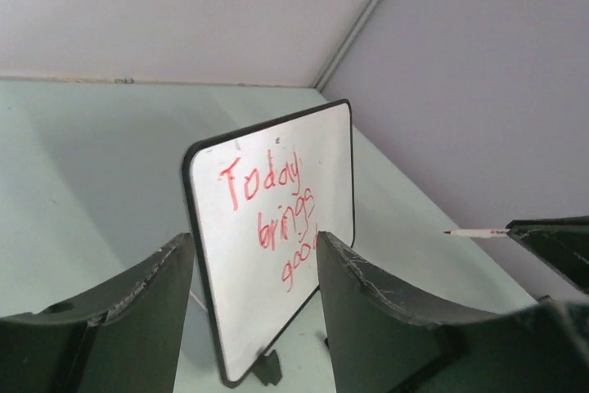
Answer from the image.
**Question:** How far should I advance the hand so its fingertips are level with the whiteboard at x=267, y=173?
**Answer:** 5 in

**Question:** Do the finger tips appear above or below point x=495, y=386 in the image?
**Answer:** above

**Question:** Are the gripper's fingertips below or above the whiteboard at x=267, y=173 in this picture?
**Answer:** below

